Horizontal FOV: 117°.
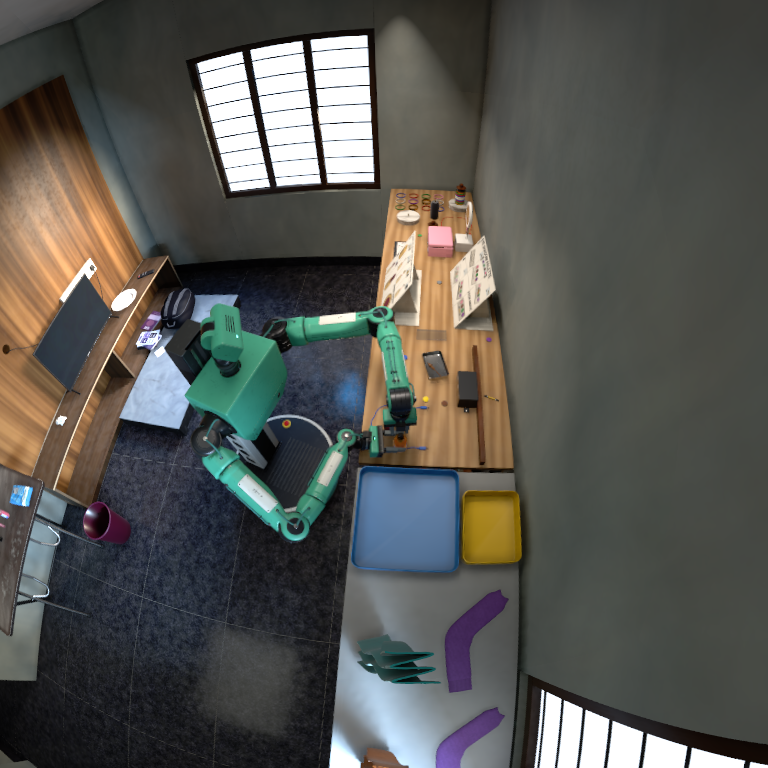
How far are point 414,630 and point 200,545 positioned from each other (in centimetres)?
149.2

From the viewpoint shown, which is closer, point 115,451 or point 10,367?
point 10,367

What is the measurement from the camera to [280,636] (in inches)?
65.28

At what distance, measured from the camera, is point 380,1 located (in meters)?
1.402

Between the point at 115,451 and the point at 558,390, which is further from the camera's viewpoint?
the point at 115,451

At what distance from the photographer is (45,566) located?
1.683 metres

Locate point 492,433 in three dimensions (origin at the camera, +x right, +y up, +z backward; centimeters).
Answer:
(43.3, -19.8, -145.5)

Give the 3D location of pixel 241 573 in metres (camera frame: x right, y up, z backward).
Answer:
(-0.809, -1.076, -1.851)

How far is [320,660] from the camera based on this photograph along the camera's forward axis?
1.589 m

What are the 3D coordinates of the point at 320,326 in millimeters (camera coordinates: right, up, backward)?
(-233, 211, -1362)

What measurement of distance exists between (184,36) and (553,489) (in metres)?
3.231

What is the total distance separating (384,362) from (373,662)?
92.1 cm

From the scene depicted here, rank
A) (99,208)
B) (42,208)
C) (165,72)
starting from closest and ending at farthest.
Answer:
(42,208) < (165,72) < (99,208)

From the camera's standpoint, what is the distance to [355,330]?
1379mm

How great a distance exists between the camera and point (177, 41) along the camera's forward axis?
4.938 feet

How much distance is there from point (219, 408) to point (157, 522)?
4.954ft

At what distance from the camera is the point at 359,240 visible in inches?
118.76

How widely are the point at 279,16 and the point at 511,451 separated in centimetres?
277.7

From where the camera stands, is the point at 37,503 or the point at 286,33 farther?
the point at 286,33

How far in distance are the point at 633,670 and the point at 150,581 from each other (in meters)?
2.418

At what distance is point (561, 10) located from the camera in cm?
64.6

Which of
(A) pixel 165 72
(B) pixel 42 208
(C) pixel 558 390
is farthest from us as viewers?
(A) pixel 165 72

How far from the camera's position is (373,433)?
4.498ft
